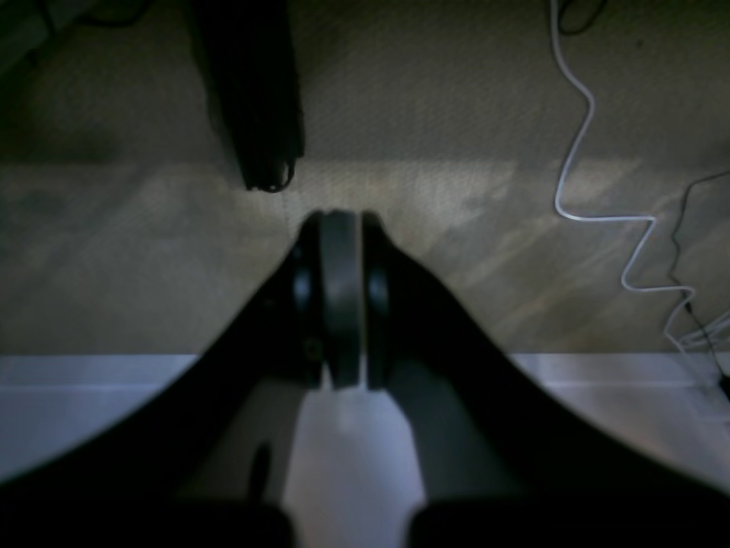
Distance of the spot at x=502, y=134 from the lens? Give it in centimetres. 70.2 cm.
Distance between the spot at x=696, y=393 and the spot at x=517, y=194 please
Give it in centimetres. 87.0 cm.
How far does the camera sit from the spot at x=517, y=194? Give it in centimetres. 79.1 cm.
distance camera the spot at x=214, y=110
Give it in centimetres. 65.1 cm.
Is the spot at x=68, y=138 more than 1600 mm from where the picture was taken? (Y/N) N.
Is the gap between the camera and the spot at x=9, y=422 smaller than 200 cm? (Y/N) Y.
